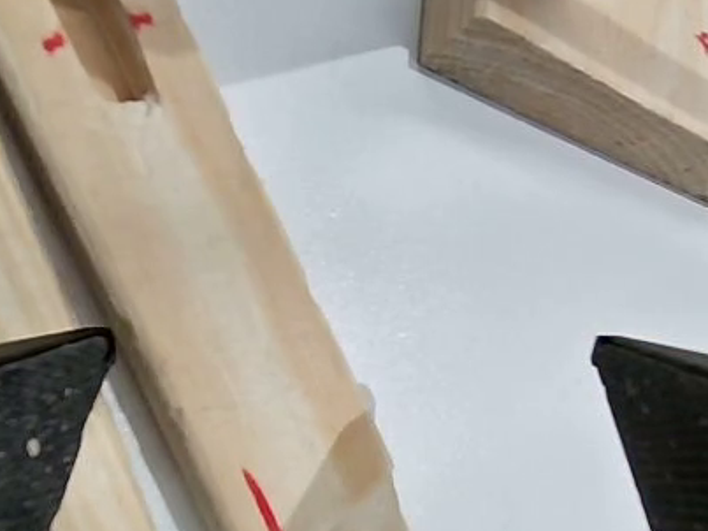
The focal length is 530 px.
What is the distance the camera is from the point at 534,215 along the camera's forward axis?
181 mm

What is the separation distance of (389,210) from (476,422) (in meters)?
0.066

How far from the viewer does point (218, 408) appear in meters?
0.103

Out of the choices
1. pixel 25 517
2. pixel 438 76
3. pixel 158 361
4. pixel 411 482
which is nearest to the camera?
pixel 25 517

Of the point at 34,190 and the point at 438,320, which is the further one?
the point at 438,320

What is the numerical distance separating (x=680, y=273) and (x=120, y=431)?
207 mm

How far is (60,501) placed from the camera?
3.32 inches

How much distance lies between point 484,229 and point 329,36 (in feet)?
0.234

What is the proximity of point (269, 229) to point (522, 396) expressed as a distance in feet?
0.310

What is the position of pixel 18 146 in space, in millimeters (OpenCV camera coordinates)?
(-66, -23, 109)

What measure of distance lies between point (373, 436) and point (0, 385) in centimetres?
7.6

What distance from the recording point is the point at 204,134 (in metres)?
0.118

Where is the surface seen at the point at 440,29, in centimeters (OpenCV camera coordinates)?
(2.5, -6.9, 16.7)

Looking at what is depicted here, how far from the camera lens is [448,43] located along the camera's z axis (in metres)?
0.164

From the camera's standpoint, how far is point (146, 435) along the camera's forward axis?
4.35 inches

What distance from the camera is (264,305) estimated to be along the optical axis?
113 mm

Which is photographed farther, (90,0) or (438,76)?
(438,76)

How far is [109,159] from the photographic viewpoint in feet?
0.353

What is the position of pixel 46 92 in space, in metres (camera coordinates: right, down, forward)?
(-0.058, -0.032, 0.106)

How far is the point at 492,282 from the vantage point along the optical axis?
16.5cm

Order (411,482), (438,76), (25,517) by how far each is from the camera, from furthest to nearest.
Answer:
(438,76)
(411,482)
(25,517)

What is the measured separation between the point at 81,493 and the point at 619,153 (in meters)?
0.201
